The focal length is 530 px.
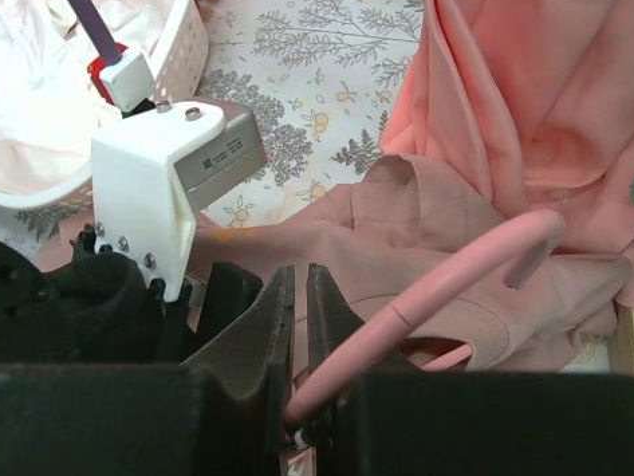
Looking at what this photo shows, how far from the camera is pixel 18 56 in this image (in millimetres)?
438

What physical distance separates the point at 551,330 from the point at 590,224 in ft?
0.199

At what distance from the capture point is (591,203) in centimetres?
29.8

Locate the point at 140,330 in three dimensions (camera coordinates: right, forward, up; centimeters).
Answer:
(-6.2, 18.5, -3.2)

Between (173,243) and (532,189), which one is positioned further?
(532,189)

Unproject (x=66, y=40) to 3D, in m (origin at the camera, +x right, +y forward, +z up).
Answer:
(-0.216, 0.438, 0.169)

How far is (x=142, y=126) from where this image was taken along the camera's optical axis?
186mm

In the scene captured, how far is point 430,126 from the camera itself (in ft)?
1.014

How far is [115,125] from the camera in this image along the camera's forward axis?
0.190 metres

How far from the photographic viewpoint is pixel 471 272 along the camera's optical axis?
6.8 cm

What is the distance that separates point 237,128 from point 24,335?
0.098m

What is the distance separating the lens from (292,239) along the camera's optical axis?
28.7 centimetres

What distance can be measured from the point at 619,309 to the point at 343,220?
0.165m

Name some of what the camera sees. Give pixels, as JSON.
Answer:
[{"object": "hanger", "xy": [441, 287]}]

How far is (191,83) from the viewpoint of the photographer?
1.373 feet

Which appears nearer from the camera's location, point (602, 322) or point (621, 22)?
point (621, 22)

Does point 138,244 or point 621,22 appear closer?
point 138,244

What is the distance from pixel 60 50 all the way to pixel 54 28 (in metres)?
0.019
